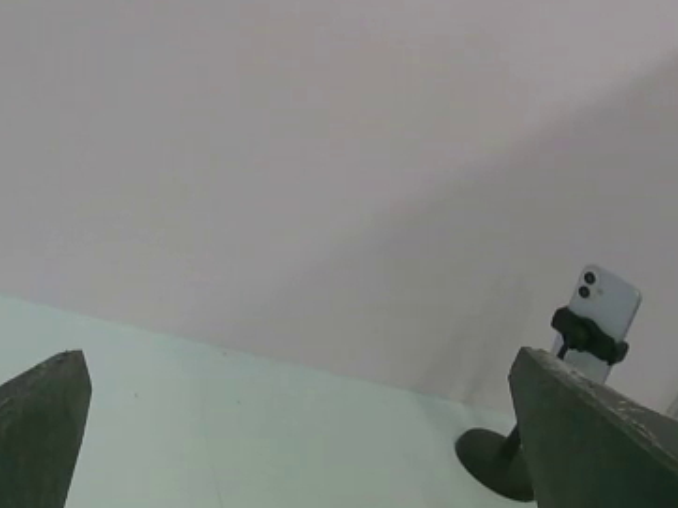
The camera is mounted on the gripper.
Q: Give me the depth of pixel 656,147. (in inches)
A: 35.4 in
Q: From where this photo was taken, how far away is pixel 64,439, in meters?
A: 0.131 m
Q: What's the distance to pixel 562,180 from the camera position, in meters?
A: 0.888 m
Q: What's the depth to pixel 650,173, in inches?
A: 36.0 in
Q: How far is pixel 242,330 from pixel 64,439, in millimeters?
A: 741 mm
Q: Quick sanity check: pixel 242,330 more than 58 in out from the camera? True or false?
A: false
